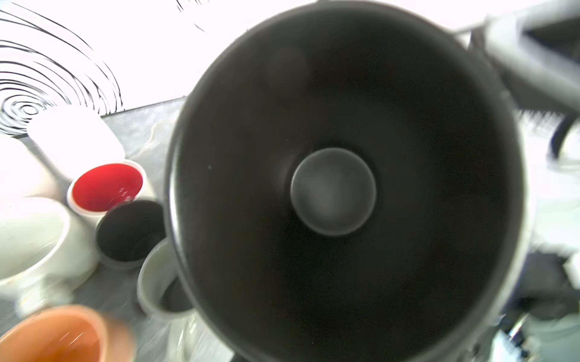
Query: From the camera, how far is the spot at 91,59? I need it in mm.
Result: approximately 405 mm
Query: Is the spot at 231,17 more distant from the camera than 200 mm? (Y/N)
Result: Y
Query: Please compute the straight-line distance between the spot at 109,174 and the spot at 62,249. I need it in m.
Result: approximately 0.112 m
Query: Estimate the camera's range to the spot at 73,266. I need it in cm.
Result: approximately 24.1 cm
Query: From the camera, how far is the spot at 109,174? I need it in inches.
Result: approximately 11.7 in
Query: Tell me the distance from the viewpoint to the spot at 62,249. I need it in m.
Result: approximately 0.219 m
